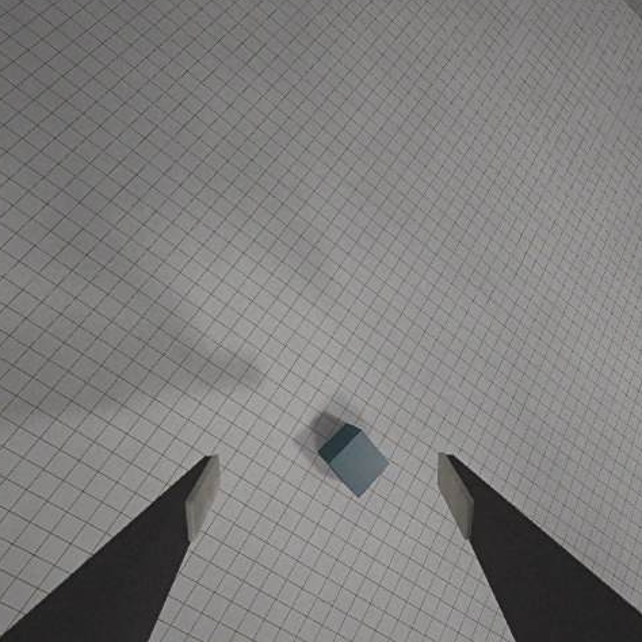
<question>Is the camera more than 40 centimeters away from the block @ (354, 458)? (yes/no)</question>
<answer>No</answer>
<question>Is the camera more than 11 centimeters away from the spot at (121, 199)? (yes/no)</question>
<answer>Yes</answer>
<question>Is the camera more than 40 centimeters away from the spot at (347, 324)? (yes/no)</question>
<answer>No</answer>
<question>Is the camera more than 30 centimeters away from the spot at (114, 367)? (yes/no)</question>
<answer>No</answer>
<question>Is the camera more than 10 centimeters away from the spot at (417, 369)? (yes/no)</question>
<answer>Yes</answer>
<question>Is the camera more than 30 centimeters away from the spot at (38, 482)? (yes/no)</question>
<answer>No</answer>
